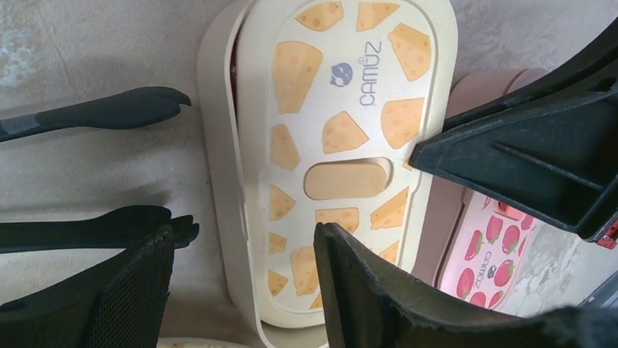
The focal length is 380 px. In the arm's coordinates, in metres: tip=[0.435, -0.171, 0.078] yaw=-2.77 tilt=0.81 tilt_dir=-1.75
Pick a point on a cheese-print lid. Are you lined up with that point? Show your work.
Cheese-print lid: at (333, 127)
Spot straight below the gripper: (225, 211)
Error right in the picture ~ 0.046 m
Error up in the picture ~ 0.037 m
Picture right, in the arm's axes = (cos(yaw), sin(yaw)) = (cos(-2.77), sin(-2.77)) = (-0.932, -0.363)
Picture up, in the arm's axes = (-sin(yaw), cos(yaw)) = (0.363, -0.932)
Move = error right * picture right + error up * picture up = 0.046 * (-0.932, -0.363) + 0.037 * (0.363, -0.932) = (-0.029, -0.051) m
Goal = tip + move = (0.435, -0.171) + (-0.029, -0.051) = (0.406, -0.222) m
Length of the move = sqrt((-0.029)**2 + (-0.051)**2) = 0.059 m
Lined up (within 0.02 m)? 0.059 >= 0.02, so no
